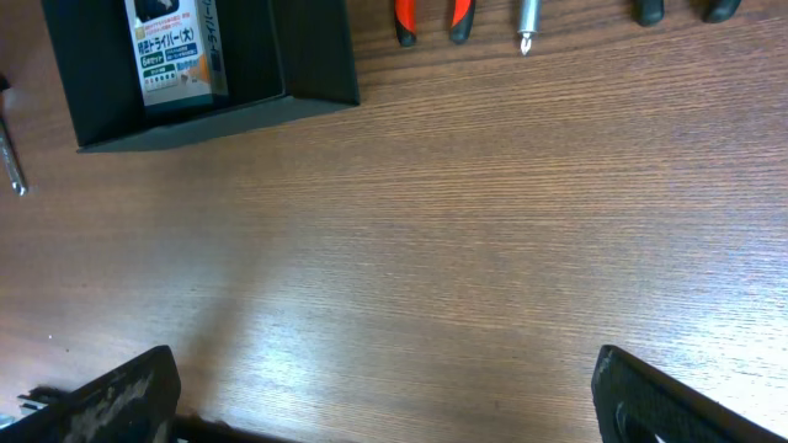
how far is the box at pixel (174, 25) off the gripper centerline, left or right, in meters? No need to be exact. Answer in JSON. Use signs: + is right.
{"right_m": -0.17}
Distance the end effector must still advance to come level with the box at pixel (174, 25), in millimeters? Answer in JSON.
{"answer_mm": 270}
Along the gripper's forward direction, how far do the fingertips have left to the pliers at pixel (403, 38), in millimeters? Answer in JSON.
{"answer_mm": 215}
